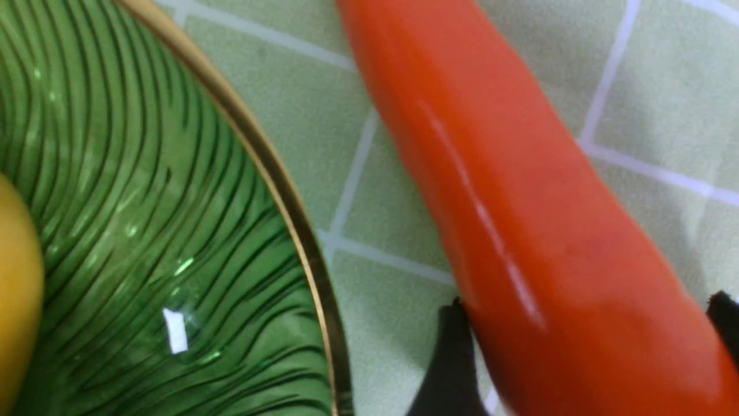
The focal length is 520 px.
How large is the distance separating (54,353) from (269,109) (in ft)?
0.237

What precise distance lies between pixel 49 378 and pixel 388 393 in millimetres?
76

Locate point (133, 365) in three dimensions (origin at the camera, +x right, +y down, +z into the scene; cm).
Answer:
(-5.5, 3.3, 11.7)

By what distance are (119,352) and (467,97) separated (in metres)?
0.093

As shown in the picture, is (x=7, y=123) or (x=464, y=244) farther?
(x=7, y=123)

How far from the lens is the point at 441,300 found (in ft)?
0.400

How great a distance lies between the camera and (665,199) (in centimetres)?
12.4

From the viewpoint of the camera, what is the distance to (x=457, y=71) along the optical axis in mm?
92

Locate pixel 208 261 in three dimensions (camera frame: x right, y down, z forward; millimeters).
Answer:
(-38, 10, 115)

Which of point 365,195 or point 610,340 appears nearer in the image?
point 610,340

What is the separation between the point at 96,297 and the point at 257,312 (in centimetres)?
3.6

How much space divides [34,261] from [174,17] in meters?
0.061

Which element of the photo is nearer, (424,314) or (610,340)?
(610,340)

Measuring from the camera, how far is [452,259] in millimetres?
101

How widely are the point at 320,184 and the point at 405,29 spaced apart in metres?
0.042

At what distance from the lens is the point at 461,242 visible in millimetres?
95

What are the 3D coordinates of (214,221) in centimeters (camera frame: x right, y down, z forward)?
(-3.6, 0.1, 11.4)

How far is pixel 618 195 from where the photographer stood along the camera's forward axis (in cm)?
12.4

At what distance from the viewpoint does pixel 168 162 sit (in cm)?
11.5

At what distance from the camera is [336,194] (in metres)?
0.121

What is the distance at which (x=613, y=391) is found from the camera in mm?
82
